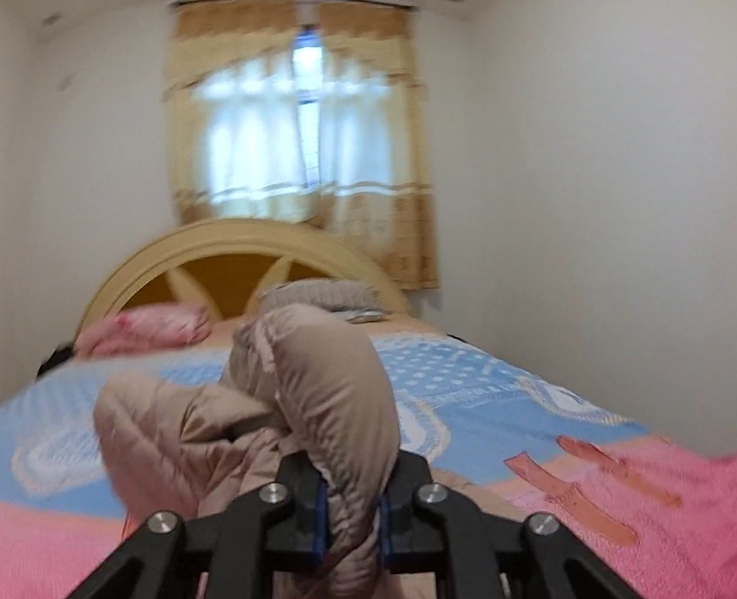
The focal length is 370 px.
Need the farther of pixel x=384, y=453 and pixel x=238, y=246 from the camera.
Pixel x=238, y=246
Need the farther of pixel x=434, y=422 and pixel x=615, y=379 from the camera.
Pixel x=615, y=379
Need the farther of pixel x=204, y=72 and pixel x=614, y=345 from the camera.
Pixel x=204, y=72
